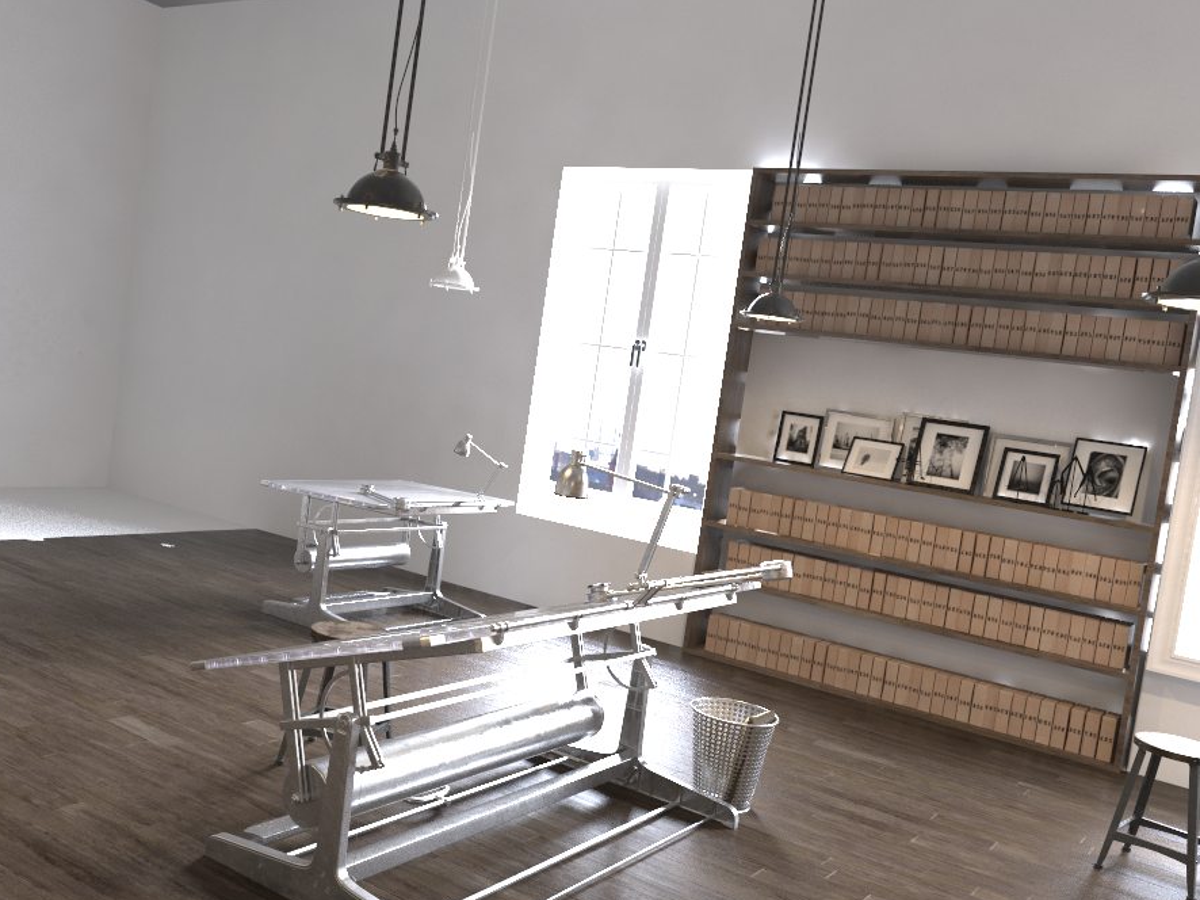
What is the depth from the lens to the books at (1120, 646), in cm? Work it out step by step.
Edges: (1123, 622), (1116, 668)
True size parallel to the image plane ≈ 23.9 cm
Apparent size = √((1123 - 1116)² + (668 - 622)²) = 47 px
Focal length ≈ 1200 px
Depth = focal length × true size / apparent size = 1200 × 23.9 / 47 = 610.2 cm
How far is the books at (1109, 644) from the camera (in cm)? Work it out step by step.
Edges: (1115, 621), (1107, 666)
True size parallel to the image plane ≈ 23.6 cm
Apparent size = √((1115 - 1107)² + (666 - 621)²) = 46 px
Depth = focal length × true size / apparent size = 1200 × 23.6 / 46 = 615.7 cm
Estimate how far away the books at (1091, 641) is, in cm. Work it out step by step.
Edges: (1093, 617), (1086, 661)
True size parallel to the image plane ≈ 23.4 cm
Apparent size = √((1093 - 1086)² + (661 - 617)²) = 45 px
Depth = focal length × true size / apparent size = 1200 × 23.4 / 45 = 624.0 cm
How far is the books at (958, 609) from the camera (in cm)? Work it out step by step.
Edges: (961, 589), (955, 630)
True size parallel to the image plane ≈ 22.6 cm
Apparent size = √((961 - 955)² + (630 - 589)²) = 41 px
Depth = focal length × true size / apparent size = 1200 × 22.6 / 41 = 661.5 cm
